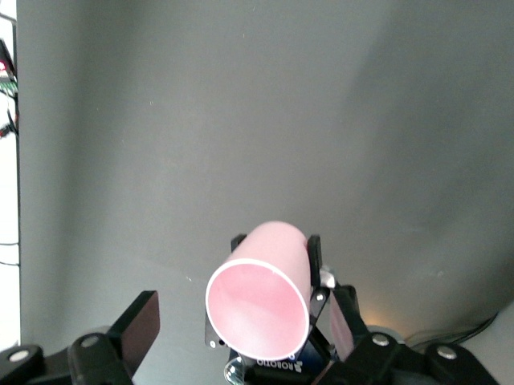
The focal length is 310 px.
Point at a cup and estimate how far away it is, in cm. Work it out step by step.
Position in the image: (261, 308)
Endpoints: (206, 291), (311, 291)
Apparent size = 311 - 206 = 105 px
Actual size ~ 7.1 cm
Depth = focal length * actual size / apparent size = 310 * 7.1 / 105 = 21.0 cm
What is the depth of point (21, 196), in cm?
67.8
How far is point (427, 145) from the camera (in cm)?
57.9
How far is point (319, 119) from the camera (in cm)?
56.8
